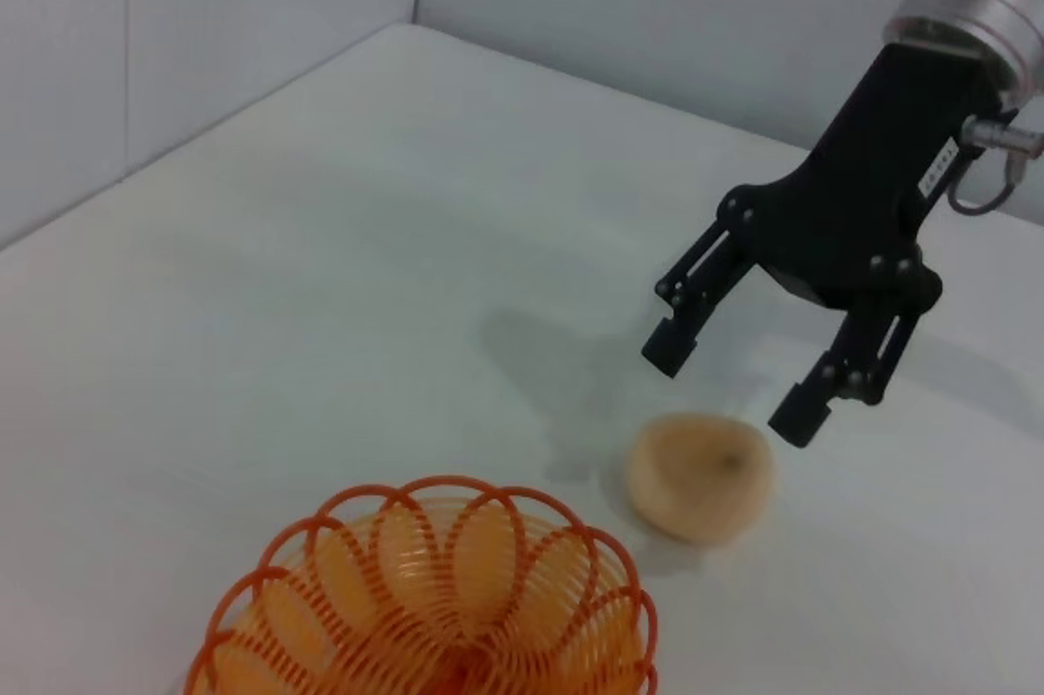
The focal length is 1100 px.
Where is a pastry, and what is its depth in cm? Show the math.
Pixel: (703, 476)
Edges: (628, 454), (765, 500)
Apparent size = √((765 − 628)² + (500 − 454)²) = 145 px
True size ≈ 6.5 cm
Distance = focal length × true size / apparent size = 1100 × 6.5 / 145 = 49.3 cm
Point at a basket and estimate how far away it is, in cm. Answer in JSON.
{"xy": [429, 694], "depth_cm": 39.6}
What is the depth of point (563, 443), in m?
0.523
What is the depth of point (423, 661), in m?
0.407
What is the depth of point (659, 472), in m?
0.499
